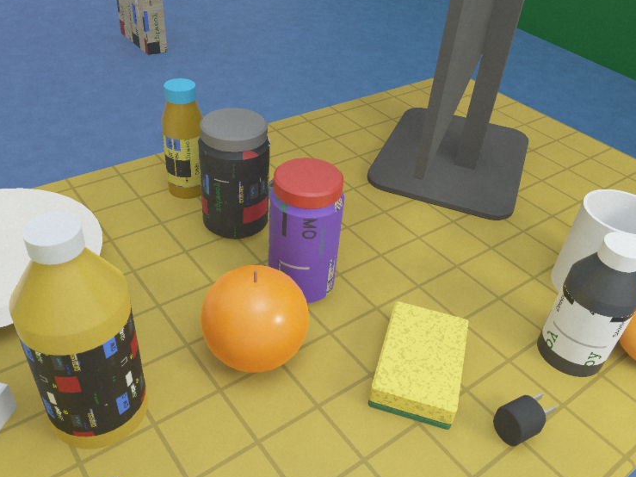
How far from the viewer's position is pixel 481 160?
2.348ft

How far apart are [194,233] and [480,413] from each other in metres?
0.32

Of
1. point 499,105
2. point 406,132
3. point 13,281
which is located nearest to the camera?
point 13,281

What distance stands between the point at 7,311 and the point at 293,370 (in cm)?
23.8

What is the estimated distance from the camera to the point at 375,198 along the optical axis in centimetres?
65.1

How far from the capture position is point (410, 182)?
26.12 inches

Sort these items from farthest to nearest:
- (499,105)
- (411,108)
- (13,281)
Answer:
(499,105)
(411,108)
(13,281)

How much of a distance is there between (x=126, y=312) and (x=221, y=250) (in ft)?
0.70

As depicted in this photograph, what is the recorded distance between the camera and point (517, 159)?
0.72 metres

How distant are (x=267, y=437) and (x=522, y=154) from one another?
50.6 centimetres

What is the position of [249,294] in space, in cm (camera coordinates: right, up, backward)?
(-4.9, -4.0, -41.1)

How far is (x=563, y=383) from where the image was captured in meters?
0.47

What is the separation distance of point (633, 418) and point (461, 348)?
5.49 inches

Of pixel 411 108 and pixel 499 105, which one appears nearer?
pixel 411 108

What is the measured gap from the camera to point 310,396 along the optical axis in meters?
0.44

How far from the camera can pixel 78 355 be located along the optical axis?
1.088 ft

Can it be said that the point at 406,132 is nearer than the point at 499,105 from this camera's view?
Yes

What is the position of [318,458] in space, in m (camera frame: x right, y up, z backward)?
(0.000, -0.152, -0.397)

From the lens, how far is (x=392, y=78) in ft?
9.37

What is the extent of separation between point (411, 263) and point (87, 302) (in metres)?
0.33

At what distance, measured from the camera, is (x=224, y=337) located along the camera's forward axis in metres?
0.41

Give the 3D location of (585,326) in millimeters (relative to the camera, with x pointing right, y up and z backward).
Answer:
(203, -67, -440)
